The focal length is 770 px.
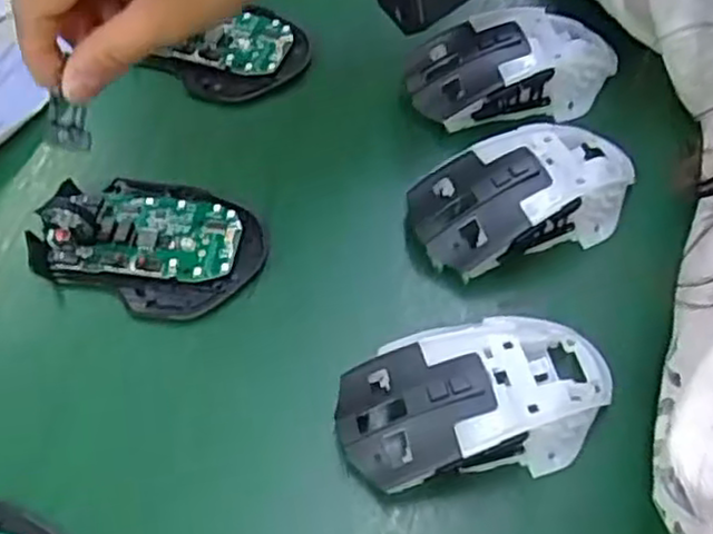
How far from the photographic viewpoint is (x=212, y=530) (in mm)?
332

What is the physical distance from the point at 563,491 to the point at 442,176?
154mm

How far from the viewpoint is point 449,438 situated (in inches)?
11.70

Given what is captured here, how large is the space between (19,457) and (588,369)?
9.89 inches

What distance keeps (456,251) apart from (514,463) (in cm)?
9.7

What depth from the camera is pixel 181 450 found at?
343mm

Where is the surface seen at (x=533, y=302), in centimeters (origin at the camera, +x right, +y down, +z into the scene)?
(8.3, 1.7, 36.7)

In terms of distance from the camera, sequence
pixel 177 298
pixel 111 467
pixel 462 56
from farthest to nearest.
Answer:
pixel 462 56 > pixel 177 298 > pixel 111 467

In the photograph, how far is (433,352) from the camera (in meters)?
0.32

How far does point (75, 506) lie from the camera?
320 mm

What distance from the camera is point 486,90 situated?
0.40 meters

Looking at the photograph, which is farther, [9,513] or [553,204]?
[553,204]

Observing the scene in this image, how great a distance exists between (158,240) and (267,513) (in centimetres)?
14.1

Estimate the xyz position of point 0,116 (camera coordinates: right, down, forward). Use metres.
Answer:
(-0.201, -0.085, 0.430)

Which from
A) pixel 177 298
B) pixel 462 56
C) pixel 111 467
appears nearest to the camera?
pixel 111 467

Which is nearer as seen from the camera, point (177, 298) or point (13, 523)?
point (13, 523)

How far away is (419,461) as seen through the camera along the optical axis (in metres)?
0.30

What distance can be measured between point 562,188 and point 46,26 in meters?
0.23

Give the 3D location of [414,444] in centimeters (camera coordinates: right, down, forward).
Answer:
(2.3, 6.9, 30.1)

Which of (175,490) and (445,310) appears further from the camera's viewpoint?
(445,310)

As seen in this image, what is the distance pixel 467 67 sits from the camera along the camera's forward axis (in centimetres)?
40.6

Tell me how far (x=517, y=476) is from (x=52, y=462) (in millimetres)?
200

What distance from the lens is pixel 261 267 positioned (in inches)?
14.84
